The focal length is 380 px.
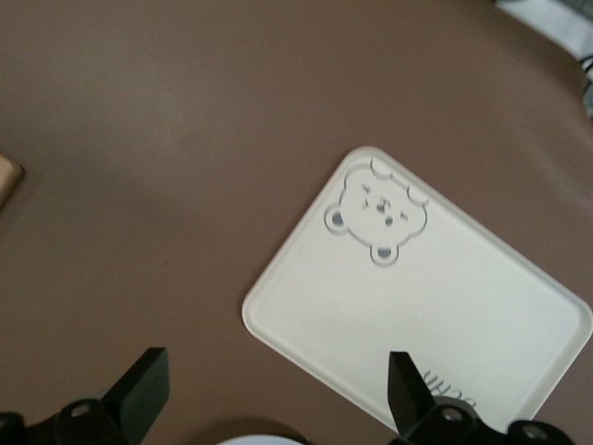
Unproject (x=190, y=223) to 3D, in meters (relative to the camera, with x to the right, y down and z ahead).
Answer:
(-0.128, 0.001, 0.454)

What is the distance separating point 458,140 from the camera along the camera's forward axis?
0.463 metres

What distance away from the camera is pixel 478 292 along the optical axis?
0.462 metres

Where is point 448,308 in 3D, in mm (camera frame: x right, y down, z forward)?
(190, 107, 460)

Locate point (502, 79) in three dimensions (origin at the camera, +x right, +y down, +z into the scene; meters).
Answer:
(0.258, -0.179, 0.464)

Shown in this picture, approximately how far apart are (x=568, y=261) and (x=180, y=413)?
20.61 inches

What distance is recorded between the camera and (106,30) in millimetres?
451

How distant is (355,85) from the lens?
0.459 metres

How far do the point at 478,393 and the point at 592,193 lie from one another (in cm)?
29.3

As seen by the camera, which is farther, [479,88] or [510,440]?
[479,88]

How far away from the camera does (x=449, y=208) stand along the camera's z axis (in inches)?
18.15

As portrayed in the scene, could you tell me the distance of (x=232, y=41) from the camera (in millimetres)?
455

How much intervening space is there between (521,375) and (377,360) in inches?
7.38

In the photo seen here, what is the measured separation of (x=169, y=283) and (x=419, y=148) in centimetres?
34.8

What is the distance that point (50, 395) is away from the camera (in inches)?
17.70

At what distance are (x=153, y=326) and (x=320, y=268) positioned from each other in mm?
215

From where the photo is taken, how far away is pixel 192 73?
0.454 meters

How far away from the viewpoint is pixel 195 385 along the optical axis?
0.454 meters

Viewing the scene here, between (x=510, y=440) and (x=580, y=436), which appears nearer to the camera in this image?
(x=510, y=440)

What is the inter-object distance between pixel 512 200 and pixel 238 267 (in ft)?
1.157
